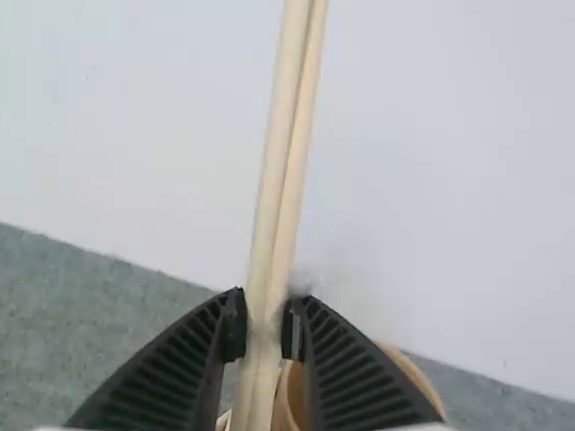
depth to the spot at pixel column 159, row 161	17 inches
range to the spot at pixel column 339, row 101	15 inches
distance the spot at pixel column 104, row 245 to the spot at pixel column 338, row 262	9 inches
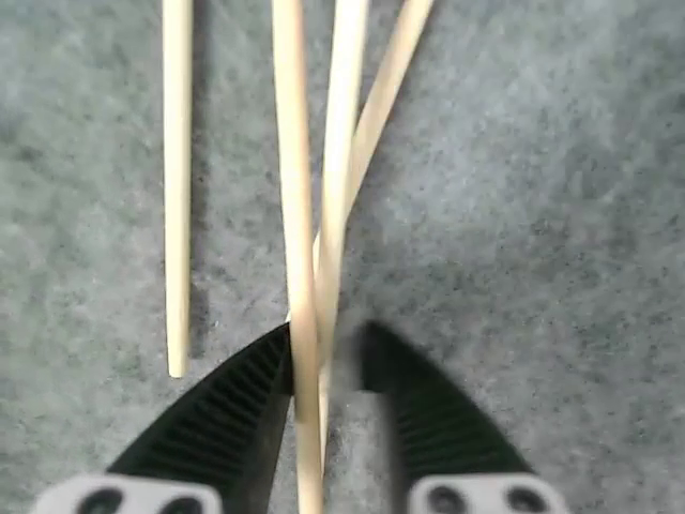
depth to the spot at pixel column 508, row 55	4 inches
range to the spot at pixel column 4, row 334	5 inches
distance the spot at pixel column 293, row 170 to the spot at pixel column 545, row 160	2 inches
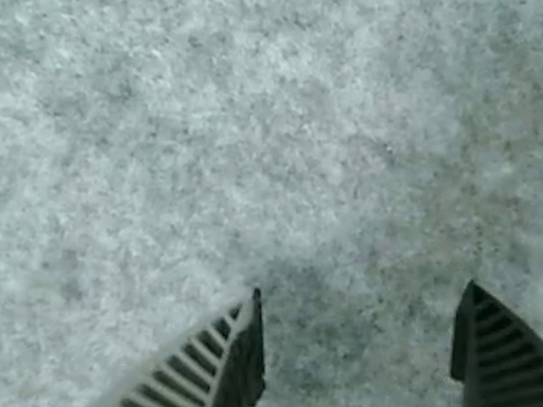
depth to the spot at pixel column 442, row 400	6 inches
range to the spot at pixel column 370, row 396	6 inches
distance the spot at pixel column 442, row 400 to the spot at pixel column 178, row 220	3 inches
